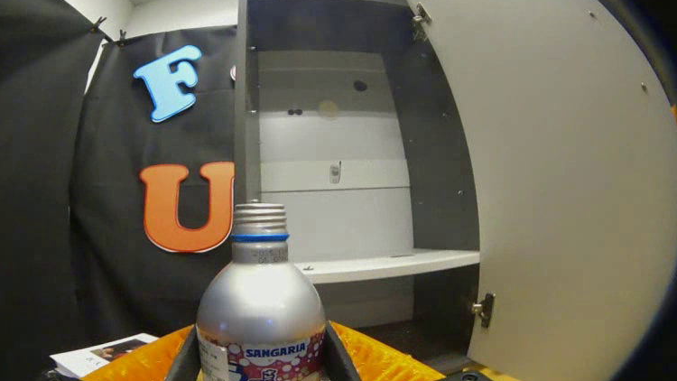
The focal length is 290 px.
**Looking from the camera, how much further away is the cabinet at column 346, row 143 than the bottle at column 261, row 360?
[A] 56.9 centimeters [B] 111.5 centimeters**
A

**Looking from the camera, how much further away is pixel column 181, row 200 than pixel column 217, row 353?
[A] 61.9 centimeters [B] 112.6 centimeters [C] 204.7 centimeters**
A

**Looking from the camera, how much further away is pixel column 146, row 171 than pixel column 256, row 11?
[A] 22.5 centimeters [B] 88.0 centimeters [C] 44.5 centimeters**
A

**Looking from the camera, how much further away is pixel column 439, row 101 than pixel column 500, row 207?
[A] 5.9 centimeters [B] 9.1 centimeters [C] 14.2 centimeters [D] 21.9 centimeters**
C

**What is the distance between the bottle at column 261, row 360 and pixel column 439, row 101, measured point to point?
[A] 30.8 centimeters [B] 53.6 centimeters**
B

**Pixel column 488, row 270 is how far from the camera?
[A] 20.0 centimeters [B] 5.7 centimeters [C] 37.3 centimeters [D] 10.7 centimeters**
C

